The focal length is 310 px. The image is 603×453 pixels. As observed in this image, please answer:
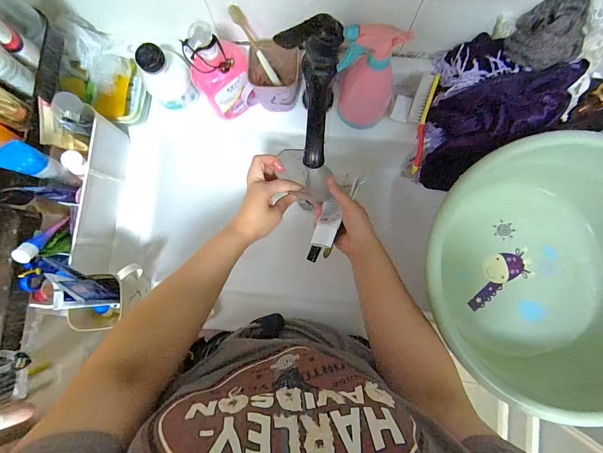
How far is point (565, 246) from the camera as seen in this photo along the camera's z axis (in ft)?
1.700

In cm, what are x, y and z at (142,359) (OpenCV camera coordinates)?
(-16.9, 14.1, 33.2)

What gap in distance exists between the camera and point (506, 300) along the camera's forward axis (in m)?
0.511

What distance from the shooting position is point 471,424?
0.322 meters

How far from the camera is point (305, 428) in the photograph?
0.762 ft

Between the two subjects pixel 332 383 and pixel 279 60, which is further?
pixel 279 60

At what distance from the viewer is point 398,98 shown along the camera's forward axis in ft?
1.764

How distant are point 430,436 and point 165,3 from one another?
0.679 m

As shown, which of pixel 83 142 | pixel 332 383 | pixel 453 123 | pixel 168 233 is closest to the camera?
pixel 332 383

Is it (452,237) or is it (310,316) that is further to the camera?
(452,237)

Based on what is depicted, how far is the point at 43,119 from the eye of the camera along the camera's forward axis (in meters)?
0.418

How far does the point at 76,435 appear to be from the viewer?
0.220 metres

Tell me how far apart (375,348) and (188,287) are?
0.830ft

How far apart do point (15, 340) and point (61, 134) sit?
0.947 ft

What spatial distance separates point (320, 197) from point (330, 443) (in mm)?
398

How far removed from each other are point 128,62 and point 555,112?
0.657m

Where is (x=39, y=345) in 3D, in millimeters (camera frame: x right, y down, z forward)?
(-500, 226, 598)

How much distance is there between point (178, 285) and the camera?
373mm

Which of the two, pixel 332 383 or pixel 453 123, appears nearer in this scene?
pixel 332 383

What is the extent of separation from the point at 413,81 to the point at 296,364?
475 mm

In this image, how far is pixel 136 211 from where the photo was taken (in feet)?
1.829

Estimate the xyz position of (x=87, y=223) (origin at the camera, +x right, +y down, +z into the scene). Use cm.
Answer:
(-32.7, -0.5, 47.8)

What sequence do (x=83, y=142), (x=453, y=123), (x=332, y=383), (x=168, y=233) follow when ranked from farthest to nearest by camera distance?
(x=168, y=233) > (x=453, y=123) > (x=83, y=142) > (x=332, y=383)
